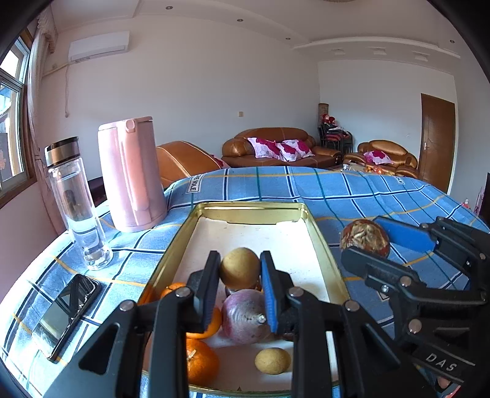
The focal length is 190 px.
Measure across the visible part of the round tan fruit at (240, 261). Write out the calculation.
True span: about 2.6 cm
Opposite edges: (240, 247), (240, 289)
Apparent span = 289 - 247 = 42 px
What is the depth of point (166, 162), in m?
1.338
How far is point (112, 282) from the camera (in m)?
0.216
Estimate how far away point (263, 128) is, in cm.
288.1
